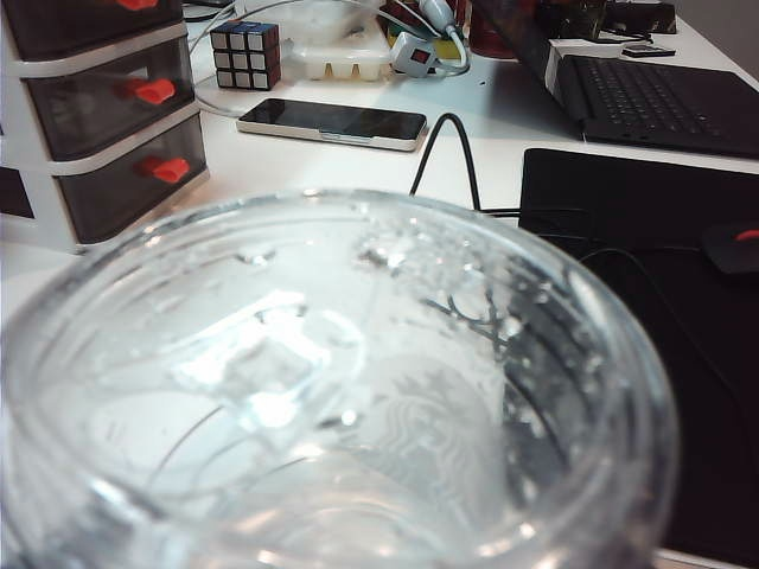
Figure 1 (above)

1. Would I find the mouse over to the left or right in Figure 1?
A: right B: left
A
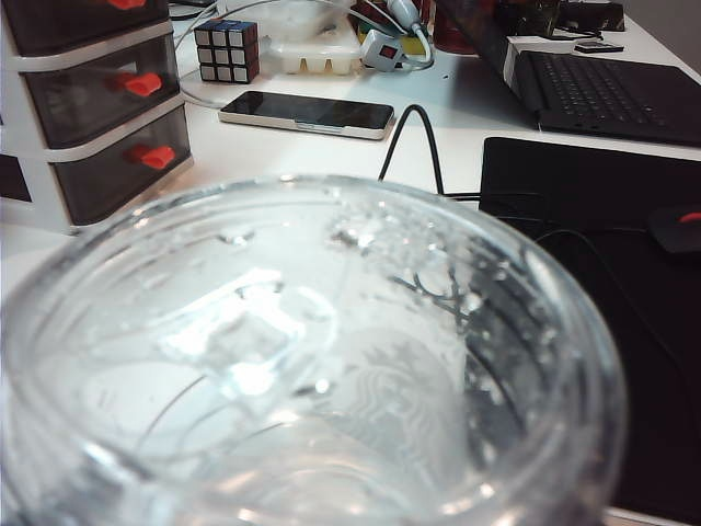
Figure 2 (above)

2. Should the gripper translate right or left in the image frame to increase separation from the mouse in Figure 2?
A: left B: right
A
